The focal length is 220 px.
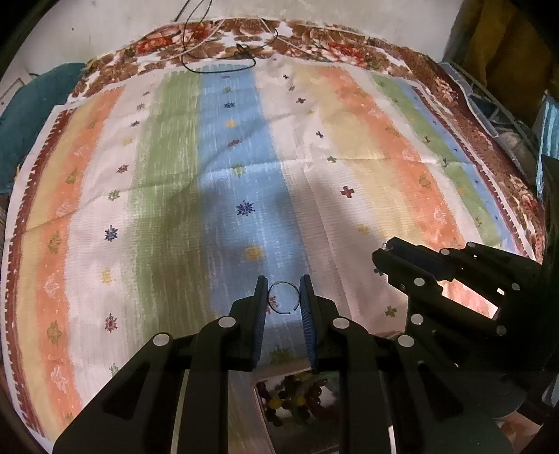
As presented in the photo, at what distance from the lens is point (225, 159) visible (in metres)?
0.287

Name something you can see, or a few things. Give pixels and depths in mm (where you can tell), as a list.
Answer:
- striped cloth (223,174): 278 mm
- black cable (220,71)
- jewelry box (297,394): 164 mm
- thin wire ring (284,297)

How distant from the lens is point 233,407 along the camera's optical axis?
0.522ft

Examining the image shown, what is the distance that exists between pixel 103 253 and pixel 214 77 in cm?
43.7

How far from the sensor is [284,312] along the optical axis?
0.712 ft

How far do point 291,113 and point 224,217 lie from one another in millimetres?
239

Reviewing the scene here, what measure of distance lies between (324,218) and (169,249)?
193mm

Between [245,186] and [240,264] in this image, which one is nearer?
[240,264]

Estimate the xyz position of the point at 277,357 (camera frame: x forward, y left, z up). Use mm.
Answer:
(196, 6, -131)

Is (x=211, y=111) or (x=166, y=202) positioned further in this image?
(x=211, y=111)

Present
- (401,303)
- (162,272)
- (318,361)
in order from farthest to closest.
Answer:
(401,303)
(162,272)
(318,361)

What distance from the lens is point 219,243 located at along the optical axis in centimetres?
24.0

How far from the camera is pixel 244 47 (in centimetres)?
47.2

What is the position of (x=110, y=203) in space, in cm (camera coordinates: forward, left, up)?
(23.2, 24.6, 3.9)

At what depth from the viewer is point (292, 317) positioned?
21.6 centimetres

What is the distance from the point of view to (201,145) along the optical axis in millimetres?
297

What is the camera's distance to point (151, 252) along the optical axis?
21.8 cm

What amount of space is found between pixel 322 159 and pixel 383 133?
0.185m
